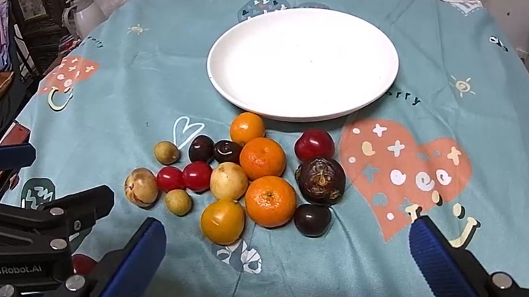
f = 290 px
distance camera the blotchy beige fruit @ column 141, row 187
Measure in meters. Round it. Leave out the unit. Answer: 0.26
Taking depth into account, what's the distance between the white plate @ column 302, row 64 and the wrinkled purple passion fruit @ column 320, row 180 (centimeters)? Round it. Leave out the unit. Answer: 20
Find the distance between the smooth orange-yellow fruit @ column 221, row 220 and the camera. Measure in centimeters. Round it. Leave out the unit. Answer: 23
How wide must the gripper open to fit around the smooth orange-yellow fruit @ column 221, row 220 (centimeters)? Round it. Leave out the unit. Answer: 4
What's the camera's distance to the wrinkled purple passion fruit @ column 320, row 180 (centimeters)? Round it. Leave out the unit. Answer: 26
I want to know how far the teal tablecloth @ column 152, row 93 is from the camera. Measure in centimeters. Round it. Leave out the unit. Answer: 39
